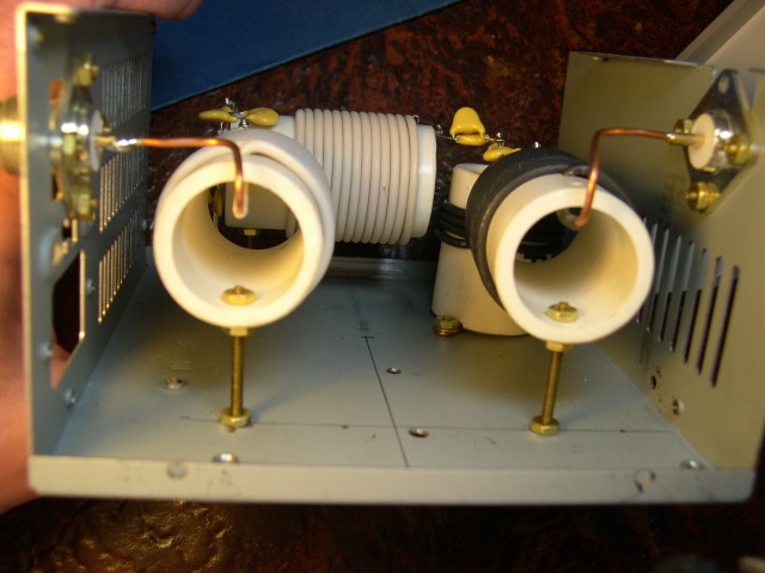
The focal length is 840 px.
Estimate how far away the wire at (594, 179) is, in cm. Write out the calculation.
Edges: (568, 223), (663, 132)
Physical size ≈ 2.9 cm
Size in pixels = √((663 − 568)² + (223 − 132)²) = 132 px
Depth = focal length × physical size ÷ size in pixels = 840 × 2.9 ÷ 132 = 18.5 cm
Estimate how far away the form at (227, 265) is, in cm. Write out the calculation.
Edges: (243, 129), (243, 329)
Physical size ≈ 4.7 cm
Size in pixels = 329 − 129 = 200 px
Depth = focal length × physical size ÷ size in pixels = 840 × 4.7 ÷ 200 = 19.7 cm
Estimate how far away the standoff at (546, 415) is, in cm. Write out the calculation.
Edges: (561, 344), (542, 435)
Physical size ≈ 2.1 cm
Size in pixels = √((561 − 542)² + (435 − 344)²) = 93 px
Depth = focal length × physical size ÷ size in pixels = 840 × 2.1 ÷ 93 = 19.0 cm
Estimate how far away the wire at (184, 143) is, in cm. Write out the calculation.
Edges: (116, 141), (247, 213)
Physical size ≈ 2.9 cm
Size in pixels = √((247 − 116)² + (213 − 141)²) = 149 px
Depth = focal length × physical size ÷ size in pixels = 840 × 2.9 ÷ 149 = 16.3 cm
